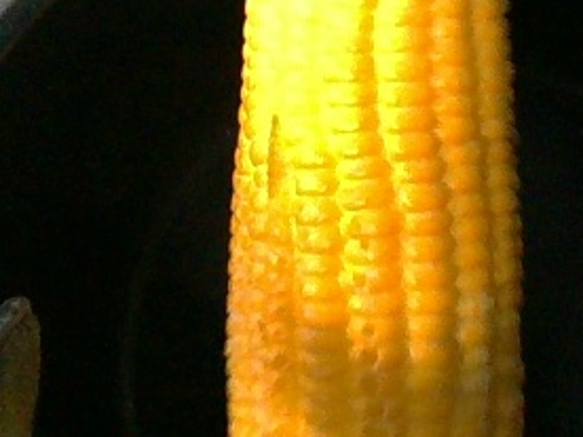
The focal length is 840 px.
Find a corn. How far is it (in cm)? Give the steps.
Position in the image: (374, 351)
Opposite edges: (231, 244), (518, 244)
Span in pixels = 518 - 231 = 287 px
Actual span ≈ 4.7 cm
Distance from the camera = focal length × actual span / span in pixels = 840 × 4.7 / 287 = 13.8 cm
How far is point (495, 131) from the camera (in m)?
0.14
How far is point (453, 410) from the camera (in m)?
0.13
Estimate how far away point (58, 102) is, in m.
0.16
